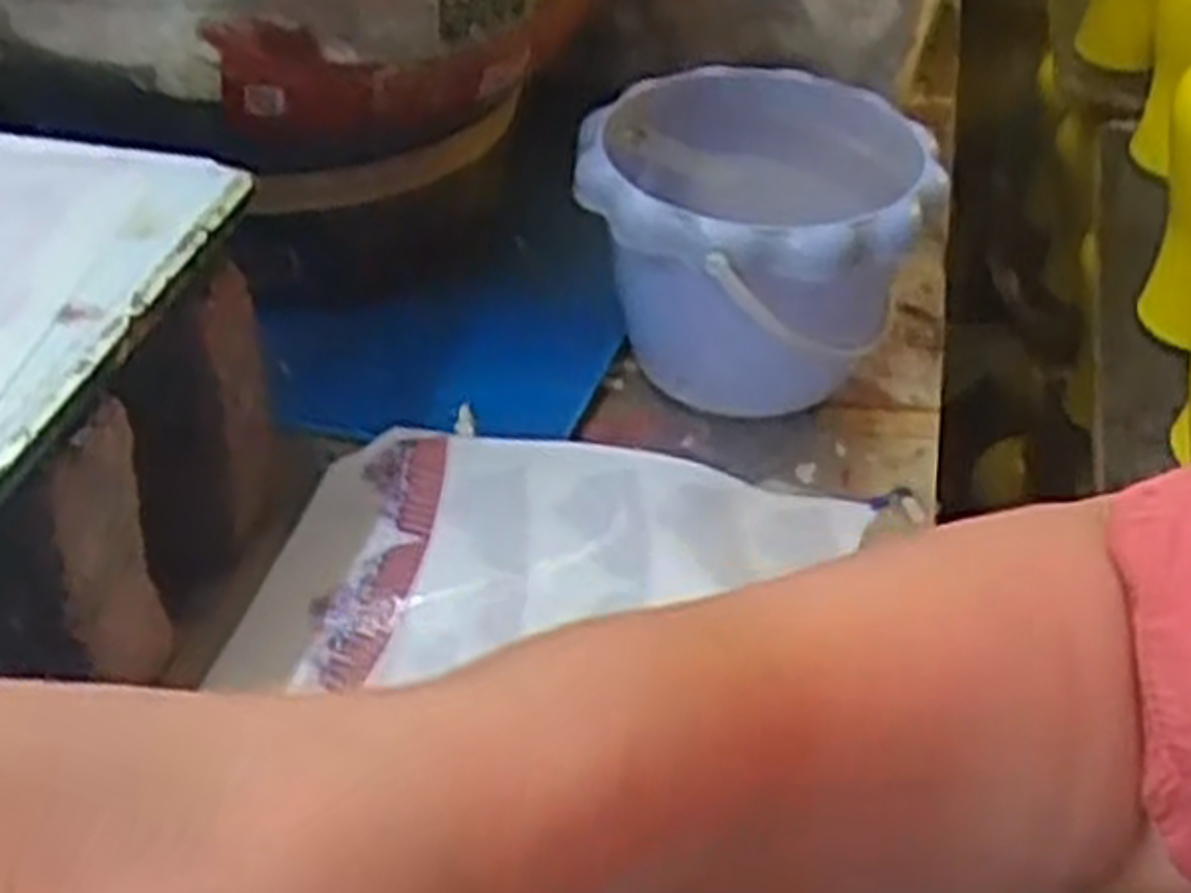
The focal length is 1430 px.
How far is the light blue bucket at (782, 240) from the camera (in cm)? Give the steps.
Endpoints: (574, 198), (948, 198)
True size ≈ 17.1 cm
Apparent size = 948 − 574 = 374 px
Depth = focal length × true size / apparent size = 1430 × 17.1 / 374 = 65.4 cm
